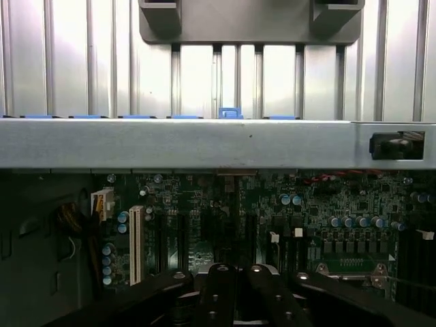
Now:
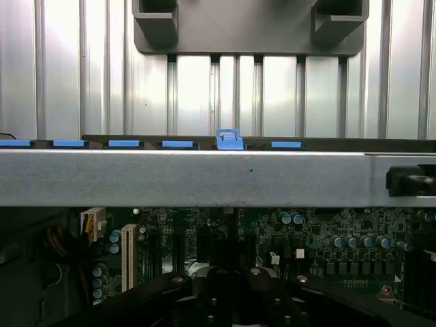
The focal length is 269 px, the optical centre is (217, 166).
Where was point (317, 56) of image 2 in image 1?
[316, 44]
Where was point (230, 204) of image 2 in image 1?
[232, 166]
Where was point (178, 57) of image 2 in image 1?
[182, 47]
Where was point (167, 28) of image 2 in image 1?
[171, 18]
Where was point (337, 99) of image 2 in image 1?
[335, 86]
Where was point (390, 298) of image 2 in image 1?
[383, 275]
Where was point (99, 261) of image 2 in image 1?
[108, 241]
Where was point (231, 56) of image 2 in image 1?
[233, 45]
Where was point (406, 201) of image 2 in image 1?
[387, 164]
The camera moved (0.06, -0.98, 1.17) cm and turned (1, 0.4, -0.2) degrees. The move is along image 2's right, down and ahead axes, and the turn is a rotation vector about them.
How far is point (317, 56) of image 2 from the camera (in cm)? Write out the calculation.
In image 1: (316, 44)
Lens distortion: small
Corrected for the turn = (316, 44) rotated by (-1, -0.4, 0.2) degrees = (314, 50)
Parallax in y = 50 - 56 = -6 px, too small to triangulate
Depth ≈ 25.0 cm
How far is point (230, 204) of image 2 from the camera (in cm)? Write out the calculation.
In image 1: (232, 166)
Lens distortion: small
Corrected for the turn = (232, 166) rotated by (-1, -0.4, 0.2) degrees = (230, 171)
Parallax in y = 171 - 204 = -33 px
Pixels from centre = 171 - 166 = 5 px
Depth = (focal length × move down - pixels from centre × move ahead) / parallax = (269 × (-0.98) - 5 × 1.17) / (-33) = (-263.62 - 5.85) / (-33) = -269.47 / (-33) = 8.2 cm
